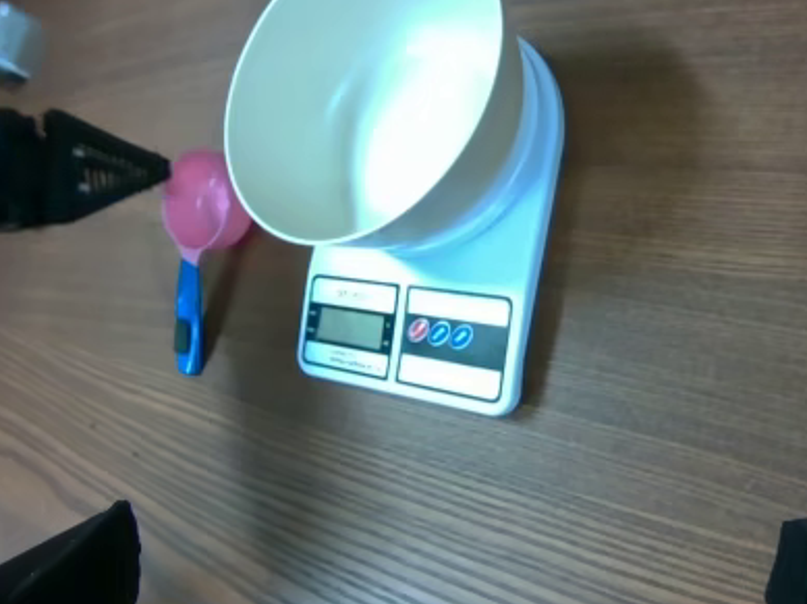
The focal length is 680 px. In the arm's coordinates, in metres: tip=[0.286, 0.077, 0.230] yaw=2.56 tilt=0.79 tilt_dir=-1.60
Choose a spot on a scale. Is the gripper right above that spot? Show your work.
Scale: at (415, 310)
Where the gripper would land: (718, 485)
Gap right in the image: about -0.152 m
Gap up in the image: about 0.091 m
Image right, in the arm's axes = (cos(yaw), sin(yaw)) = (cos(2.56), sin(2.56)) = (-0.836, 0.549)
Image up, in the arm's axes = (-sin(yaw), cos(yaw)) = (-0.549, -0.836)
Move = gap right * image right + gap up * image up = -0.152 * (-0.836, 0.549) + 0.091 * (-0.549, -0.836) = (0.077, -0.160) m
Goal = tip + move = (0.286, 0.077) + (0.077, -0.160) = (0.363, -0.083) m
Distance to move = sqrt(0.077^2 + (-0.160)^2) = 0.178 m
Lined up (within 0.02 m)? 0.178 >= 0.02, so no
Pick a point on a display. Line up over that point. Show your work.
Display: at (345, 326)
Where the gripper would land: (718, 485)
Gap right in the image: about -0.204 m
Gap up in the image: about 0.087 m
Image right, in the arm's axes = (cos(yaw), sin(yaw)) = (cos(2.56), sin(2.56)) = (-0.836, 0.549)
Image up, in the arm's axes = (-sin(yaw), cos(yaw)) = (-0.549, -0.836)
Move = gap right * image right + gap up * image up = -0.204 * (-0.836, 0.549) + 0.087 * (-0.549, -0.836) = (0.123, -0.185) m
Goal = tip + move = (0.286, 0.077) + (0.123, -0.185) = (0.409, -0.108) m
Distance to move = sqrt(0.123^2 + (-0.185)^2) = 0.222 m
Already lined up (within 0.02 m)? 0.222 >= 0.02, so no
